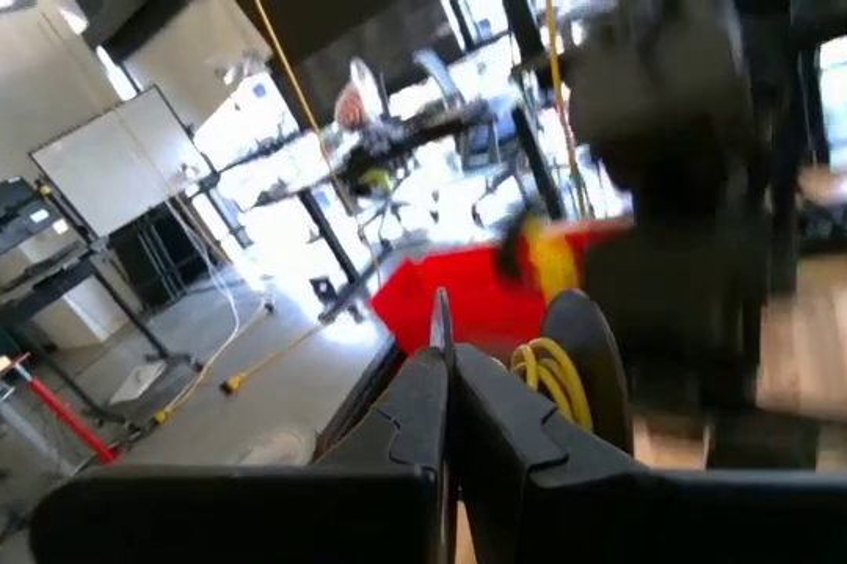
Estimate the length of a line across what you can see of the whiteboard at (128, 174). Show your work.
True size ≈ 71.6 cm
Edge pixels: (95, 119), (148, 207)
Apparent size = √((148 - 95)² + (207 - 119)²) = 103 px
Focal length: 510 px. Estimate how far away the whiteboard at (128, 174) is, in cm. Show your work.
Depth = focal length × true size / apparent size = 510 × 71.6 / 103 = 354.5 cm
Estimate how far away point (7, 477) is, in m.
3.064
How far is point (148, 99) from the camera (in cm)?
382.6
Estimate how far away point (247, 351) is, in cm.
322.6
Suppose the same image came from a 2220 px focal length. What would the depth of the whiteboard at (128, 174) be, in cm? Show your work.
Depth = focal length × true size / apparent size = 2220 × 71.6 / 103 = 1543.2 cm
